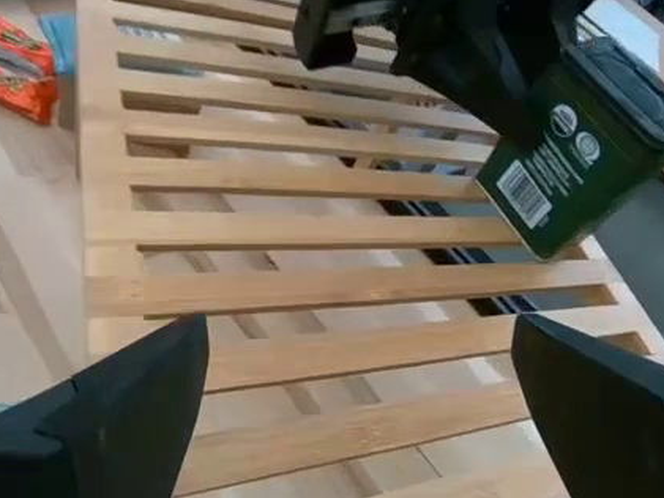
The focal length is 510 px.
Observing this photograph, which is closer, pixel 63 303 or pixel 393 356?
pixel 393 356

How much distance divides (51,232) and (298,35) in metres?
0.230

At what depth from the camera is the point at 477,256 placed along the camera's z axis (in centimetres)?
24.3

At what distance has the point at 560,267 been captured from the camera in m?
0.254

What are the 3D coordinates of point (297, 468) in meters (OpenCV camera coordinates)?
(-0.010, 0.064, 0.148)

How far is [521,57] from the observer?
10.27 inches

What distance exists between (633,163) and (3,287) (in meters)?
0.347

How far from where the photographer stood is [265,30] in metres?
0.282

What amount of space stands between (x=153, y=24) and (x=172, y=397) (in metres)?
0.223

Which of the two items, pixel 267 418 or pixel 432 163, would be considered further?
pixel 267 418

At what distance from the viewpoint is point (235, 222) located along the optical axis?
0.193m

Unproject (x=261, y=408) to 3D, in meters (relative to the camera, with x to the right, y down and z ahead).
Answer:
(-0.046, 0.104, 0.331)

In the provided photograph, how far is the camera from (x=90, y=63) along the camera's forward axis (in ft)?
0.709

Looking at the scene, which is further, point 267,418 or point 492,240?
point 267,418

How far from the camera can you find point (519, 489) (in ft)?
0.561

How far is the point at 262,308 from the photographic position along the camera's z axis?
0.176 m

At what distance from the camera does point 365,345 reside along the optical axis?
0.182 metres

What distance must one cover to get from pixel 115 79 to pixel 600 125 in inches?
7.95

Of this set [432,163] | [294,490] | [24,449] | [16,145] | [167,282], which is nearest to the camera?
[24,449]

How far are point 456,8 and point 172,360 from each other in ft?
0.671

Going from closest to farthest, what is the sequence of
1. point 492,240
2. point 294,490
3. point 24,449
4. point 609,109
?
point 24,449 < point 609,109 < point 492,240 < point 294,490

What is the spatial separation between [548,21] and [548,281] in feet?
0.406

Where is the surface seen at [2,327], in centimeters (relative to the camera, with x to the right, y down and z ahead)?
(-19.7, 4.7, 29.8)
